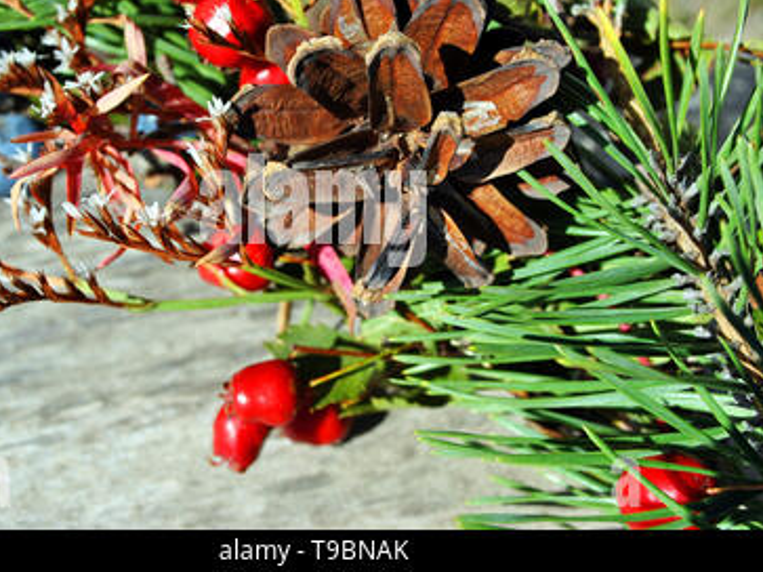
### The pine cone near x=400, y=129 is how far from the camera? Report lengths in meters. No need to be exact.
The pine cone near x=400, y=129 sits about 0.18 m away.

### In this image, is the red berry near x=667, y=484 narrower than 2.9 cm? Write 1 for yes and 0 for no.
1

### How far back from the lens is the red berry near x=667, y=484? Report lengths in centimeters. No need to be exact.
Roughly 19 cm from the viewpoint.

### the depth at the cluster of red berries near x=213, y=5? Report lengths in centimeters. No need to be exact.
19 cm or so.

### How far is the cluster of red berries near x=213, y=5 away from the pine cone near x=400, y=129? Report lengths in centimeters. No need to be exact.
Best guess: 4 cm.

